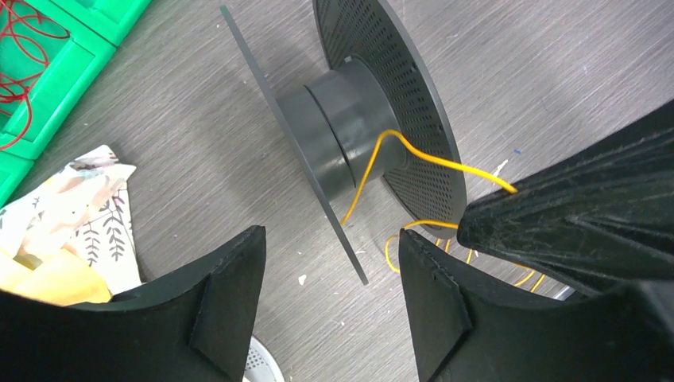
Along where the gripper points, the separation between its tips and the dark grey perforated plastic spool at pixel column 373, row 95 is 0.09 m.
